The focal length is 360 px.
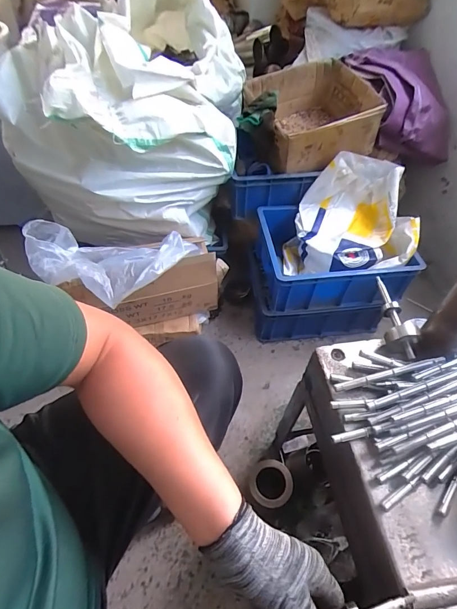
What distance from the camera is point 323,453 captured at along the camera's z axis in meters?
0.596

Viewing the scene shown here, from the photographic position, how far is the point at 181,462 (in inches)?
14.85

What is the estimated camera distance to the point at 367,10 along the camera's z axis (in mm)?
1159

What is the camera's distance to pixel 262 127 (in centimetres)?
93.3

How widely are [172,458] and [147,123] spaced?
74.1cm

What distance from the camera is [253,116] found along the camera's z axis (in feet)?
3.082

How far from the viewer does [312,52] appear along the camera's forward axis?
1409 millimetres

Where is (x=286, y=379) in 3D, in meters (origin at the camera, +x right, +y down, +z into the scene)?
(0.165, 0.212, 1.020)

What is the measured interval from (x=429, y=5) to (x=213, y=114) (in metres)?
0.834

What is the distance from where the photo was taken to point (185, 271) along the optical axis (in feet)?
2.885

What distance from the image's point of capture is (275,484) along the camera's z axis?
725 millimetres

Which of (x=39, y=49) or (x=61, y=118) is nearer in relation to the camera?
(x=61, y=118)

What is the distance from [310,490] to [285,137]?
84.5 cm

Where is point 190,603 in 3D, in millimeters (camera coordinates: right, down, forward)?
(-74, 586, 718)

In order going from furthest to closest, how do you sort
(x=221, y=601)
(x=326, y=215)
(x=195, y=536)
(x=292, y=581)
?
(x=326, y=215) → (x=221, y=601) → (x=195, y=536) → (x=292, y=581)

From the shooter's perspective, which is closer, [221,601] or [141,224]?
[221,601]

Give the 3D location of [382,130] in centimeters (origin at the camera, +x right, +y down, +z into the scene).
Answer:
(45.7, -51.3, 104.3)

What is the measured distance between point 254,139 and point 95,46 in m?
0.430

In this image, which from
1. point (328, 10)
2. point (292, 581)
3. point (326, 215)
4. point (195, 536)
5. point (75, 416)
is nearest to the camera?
point (292, 581)

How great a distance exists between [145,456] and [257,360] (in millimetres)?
687

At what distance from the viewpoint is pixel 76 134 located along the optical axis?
35.39 inches

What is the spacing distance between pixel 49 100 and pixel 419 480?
0.914m

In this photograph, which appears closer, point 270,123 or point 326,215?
point 270,123
